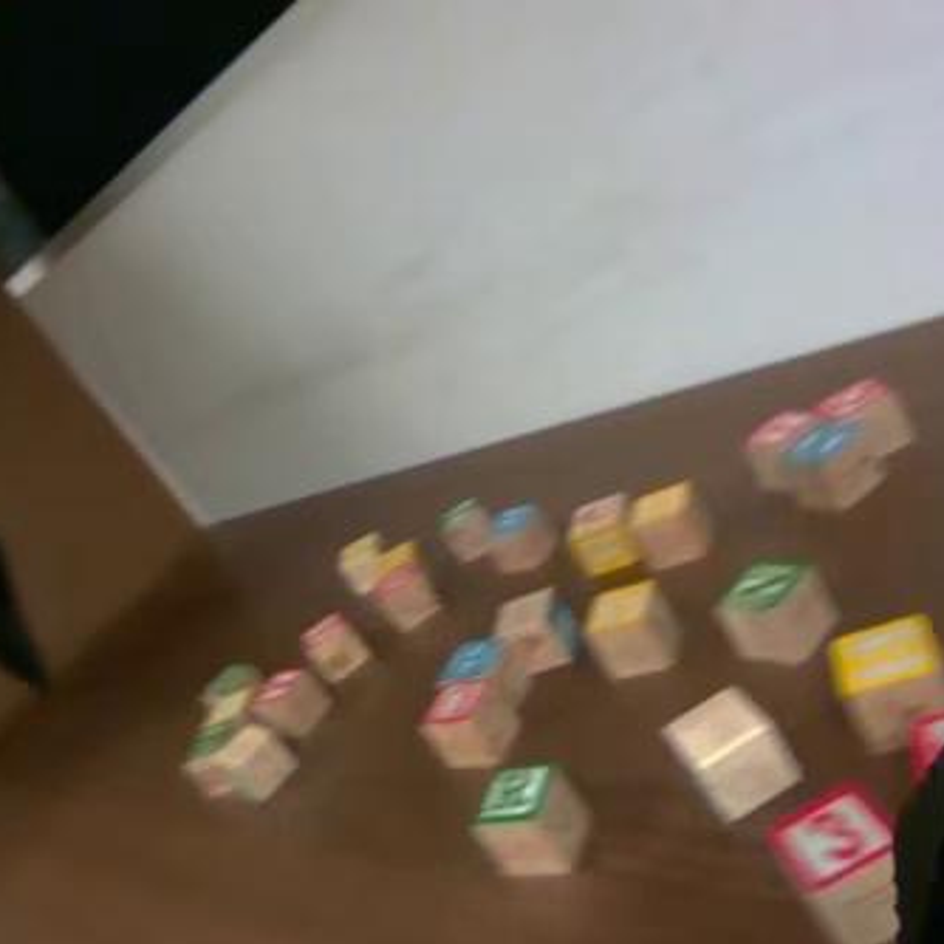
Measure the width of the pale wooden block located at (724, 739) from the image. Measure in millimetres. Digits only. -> 34
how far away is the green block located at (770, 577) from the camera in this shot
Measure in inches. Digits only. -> 15.4
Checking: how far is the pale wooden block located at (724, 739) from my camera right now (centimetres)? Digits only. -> 33.0
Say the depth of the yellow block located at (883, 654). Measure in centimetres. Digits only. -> 31.9
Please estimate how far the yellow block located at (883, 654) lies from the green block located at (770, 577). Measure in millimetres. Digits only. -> 75
